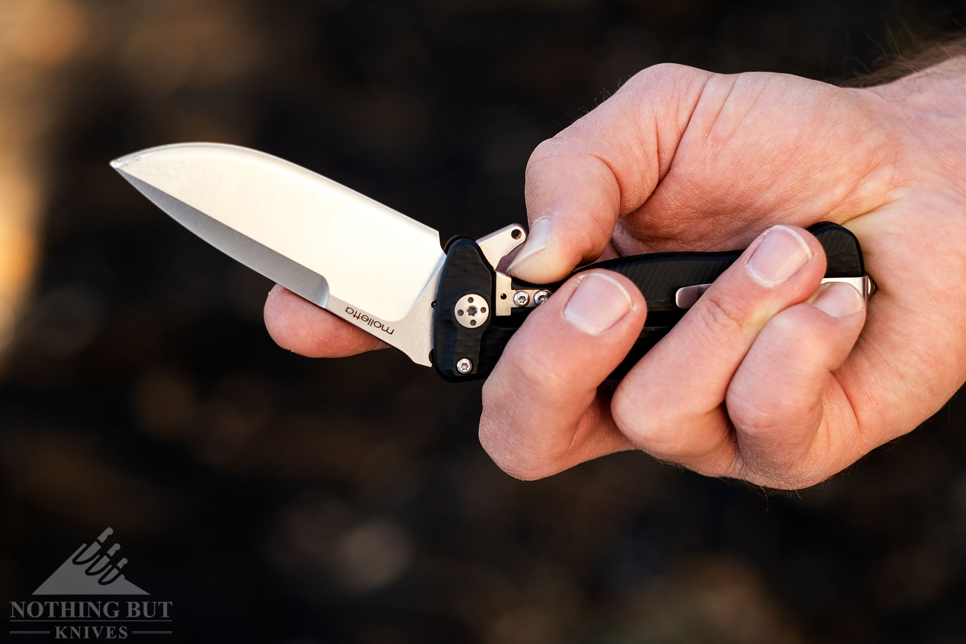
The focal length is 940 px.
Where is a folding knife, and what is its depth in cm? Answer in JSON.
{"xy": [407, 259], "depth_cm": 22.0}
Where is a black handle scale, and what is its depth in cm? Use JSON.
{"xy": [636, 269], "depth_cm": 21.6}
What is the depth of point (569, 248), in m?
0.216
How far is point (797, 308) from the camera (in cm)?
20.8
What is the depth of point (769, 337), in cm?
20.7
